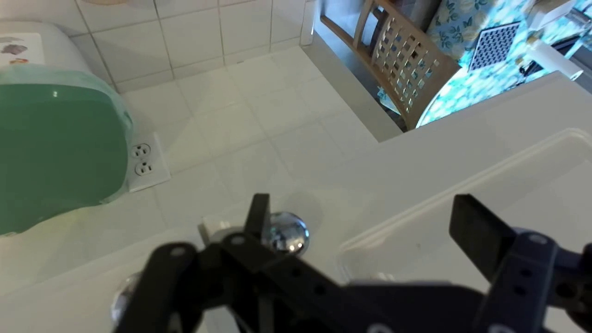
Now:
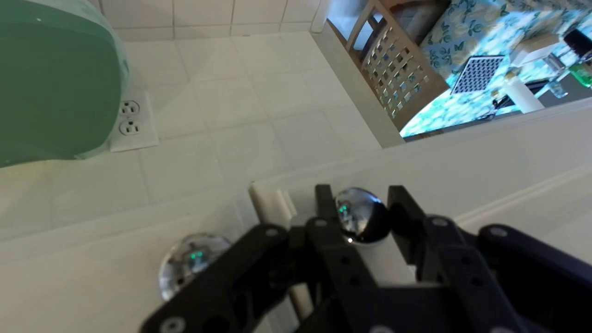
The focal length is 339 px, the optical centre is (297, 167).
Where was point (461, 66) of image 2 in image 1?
[474, 42]
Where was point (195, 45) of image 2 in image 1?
[194, 80]
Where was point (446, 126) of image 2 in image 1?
[472, 104]
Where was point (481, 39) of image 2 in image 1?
[489, 10]
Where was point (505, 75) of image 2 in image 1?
[526, 40]
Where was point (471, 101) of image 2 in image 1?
[494, 74]
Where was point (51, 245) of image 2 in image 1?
[41, 294]
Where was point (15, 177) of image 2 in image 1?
[54, 227]
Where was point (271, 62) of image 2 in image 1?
[265, 83]
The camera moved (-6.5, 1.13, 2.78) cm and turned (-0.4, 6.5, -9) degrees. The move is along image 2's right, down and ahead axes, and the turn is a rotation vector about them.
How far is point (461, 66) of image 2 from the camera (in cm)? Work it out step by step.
In image 1: (474, 42)
Lens distortion: small
Without the rotation = (474, 42) rotated by (0.4, -6.5, 9) degrees = (444, 71)
Shift in x = 444 - 461 = -17 px
Pixels from centre = 444 - 297 = 147 px
Depth = (focal length × move right - pixels from centre × move ahead) / shift = (339 × (-6.5) - 147 × 2.78) / (-17) = (-2203.5 - 408.66) / (-17) = -2612.16 / (-17) = 153.7 cm
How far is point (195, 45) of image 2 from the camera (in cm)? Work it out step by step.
In image 1: (194, 80)
Lens distortion: small
Without the rotation = (194, 80) rotated by (0.4, -6.5, 9) degrees = (166, 55)
Shift in x = 166 - 195 = -29 px
Pixels from centre = 166 - 297 = -131 px
Depth = (focal length × move right - pixels from centre × move ahead) / shift = (339 × (-6.5) - (-131) × 2.78) / (-29) = (-2203.5 - (-364.18)) / (-29) = -1839.32 / (-29) = 63.4 cm
